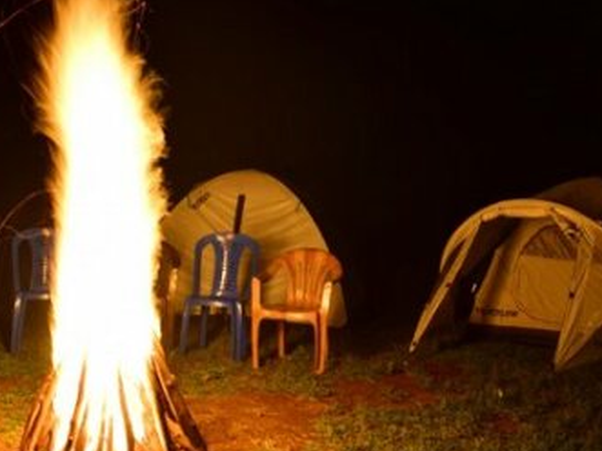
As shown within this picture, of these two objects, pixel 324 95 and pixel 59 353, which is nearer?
pixel 59 353

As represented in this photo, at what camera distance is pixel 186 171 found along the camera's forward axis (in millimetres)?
29729

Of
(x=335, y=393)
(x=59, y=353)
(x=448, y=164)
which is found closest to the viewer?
(x=59, y=353)

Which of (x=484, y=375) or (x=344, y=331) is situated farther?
(x=344, y=331)

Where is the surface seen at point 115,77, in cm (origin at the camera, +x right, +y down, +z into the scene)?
(-124, -99, 687)

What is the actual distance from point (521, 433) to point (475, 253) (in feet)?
10.0

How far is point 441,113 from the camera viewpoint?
35.3 meters

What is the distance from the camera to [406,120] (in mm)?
35576

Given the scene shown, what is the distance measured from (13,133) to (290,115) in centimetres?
953

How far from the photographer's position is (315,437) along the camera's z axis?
7.75 meters

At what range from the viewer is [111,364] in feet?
22.8

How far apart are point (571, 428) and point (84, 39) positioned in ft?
15.3

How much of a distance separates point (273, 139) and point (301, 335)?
23.8 m

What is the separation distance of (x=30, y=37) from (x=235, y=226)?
26618 millimetres

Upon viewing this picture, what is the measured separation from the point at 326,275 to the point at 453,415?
7.39 ft

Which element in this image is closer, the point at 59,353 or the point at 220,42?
the point at 59,353

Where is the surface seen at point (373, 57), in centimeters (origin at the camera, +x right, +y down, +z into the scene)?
(265, -614, 3754)

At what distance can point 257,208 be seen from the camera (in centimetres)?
1201

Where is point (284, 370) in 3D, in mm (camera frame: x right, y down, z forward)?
(-157, 1383, 9905)

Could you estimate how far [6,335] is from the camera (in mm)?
11291

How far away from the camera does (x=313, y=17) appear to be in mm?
37855

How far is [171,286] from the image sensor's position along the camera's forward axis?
11.0m

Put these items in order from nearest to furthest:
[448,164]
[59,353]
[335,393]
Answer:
[59,353]
[335,393]
[448,164]
